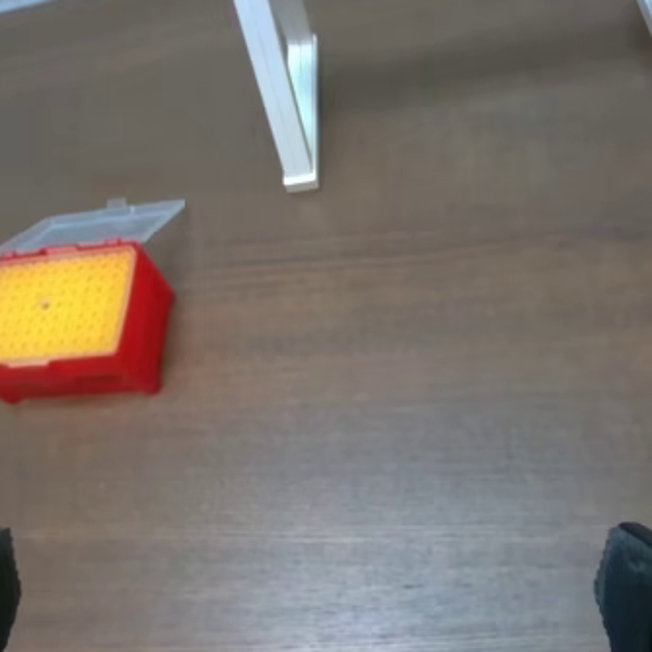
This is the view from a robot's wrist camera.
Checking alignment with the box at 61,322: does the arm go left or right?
For the box at 61,322, it's left.
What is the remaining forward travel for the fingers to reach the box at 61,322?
The box at 61,322: 0.28 m.
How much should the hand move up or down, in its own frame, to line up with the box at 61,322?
It's 0.11 m down in the gripper's frame.
